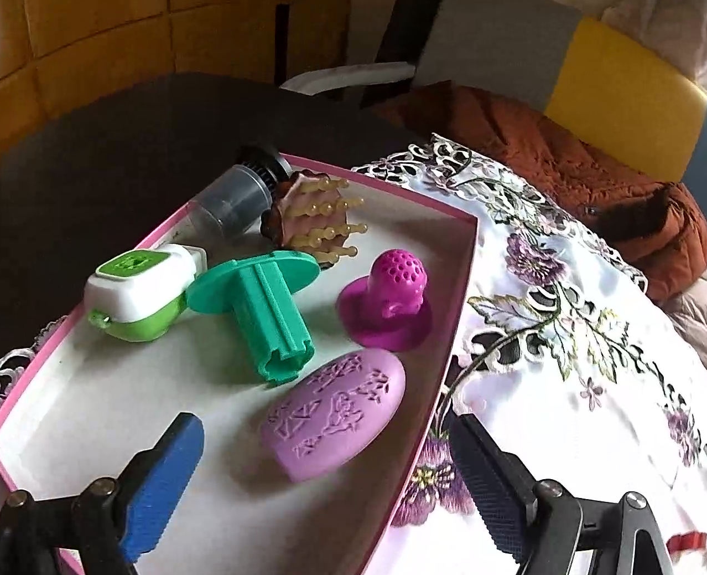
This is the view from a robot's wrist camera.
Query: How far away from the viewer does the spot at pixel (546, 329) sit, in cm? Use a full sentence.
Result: From the lens, the spot at pixel (546, 329) is about 21.6 cm away.
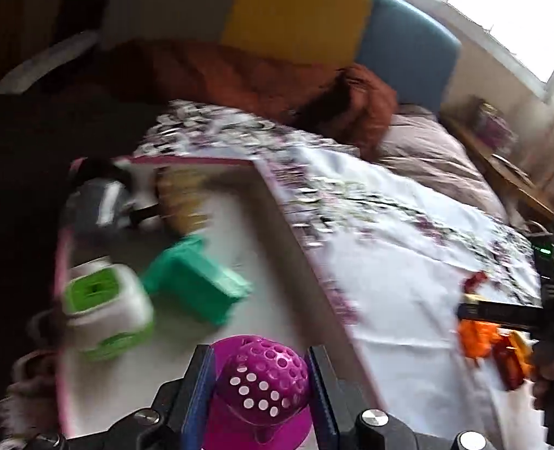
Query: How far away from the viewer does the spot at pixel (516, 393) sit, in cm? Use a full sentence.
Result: From the lens, the spot at pixel (516, 393) is about 28.6 cm away.
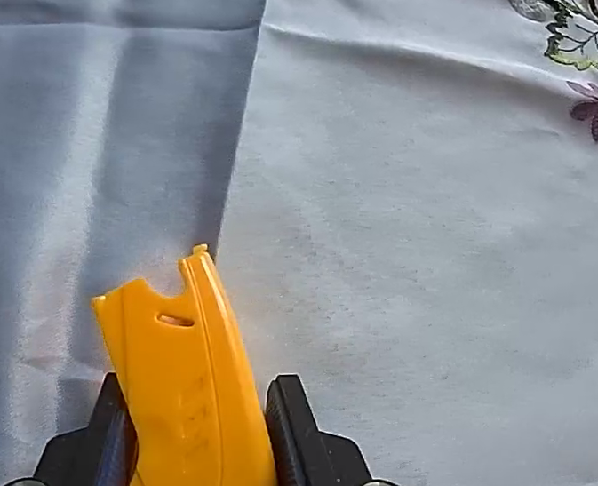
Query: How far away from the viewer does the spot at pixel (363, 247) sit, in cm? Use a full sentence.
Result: From the lens, the spot at pixel (363, 247) is about 14.7 cm away.
